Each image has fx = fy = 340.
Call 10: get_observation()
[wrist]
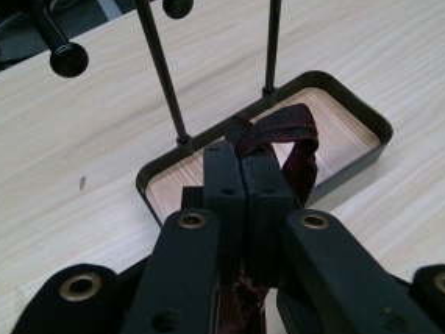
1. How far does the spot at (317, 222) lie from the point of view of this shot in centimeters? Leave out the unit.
7.9
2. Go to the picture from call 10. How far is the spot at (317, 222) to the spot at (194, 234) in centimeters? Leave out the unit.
2.9
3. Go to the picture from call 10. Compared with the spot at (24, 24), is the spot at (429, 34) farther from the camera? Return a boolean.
False
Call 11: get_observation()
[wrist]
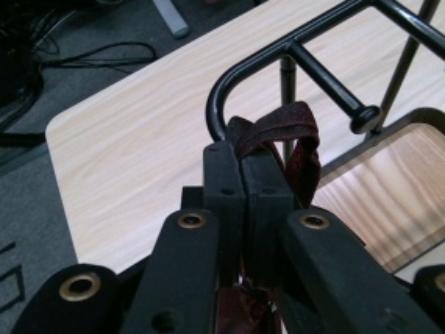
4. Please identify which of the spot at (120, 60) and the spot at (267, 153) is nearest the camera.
spot at (267, 153)
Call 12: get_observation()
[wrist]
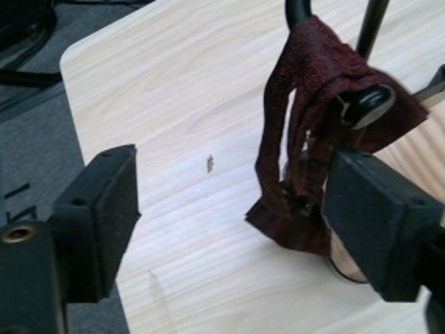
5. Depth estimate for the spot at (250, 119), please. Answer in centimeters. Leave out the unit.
30.6
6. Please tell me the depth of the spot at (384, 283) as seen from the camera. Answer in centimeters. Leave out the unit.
7.8
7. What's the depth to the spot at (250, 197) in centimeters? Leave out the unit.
27.9
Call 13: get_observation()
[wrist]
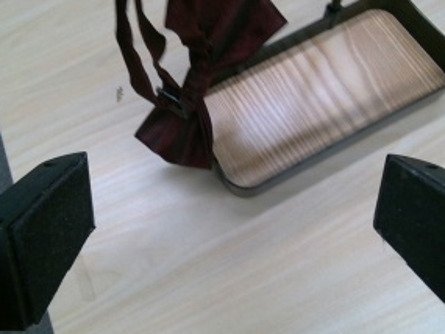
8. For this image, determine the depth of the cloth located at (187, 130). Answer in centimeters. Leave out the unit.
22.5
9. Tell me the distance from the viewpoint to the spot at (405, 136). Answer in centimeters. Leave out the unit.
27.0
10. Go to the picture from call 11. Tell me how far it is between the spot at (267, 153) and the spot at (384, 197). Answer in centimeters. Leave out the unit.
21.9
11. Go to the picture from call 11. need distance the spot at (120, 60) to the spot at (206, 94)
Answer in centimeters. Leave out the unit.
112.1
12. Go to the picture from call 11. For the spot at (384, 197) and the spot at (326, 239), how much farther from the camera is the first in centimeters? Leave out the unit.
22.0
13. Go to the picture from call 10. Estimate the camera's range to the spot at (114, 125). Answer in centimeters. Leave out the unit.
34.8
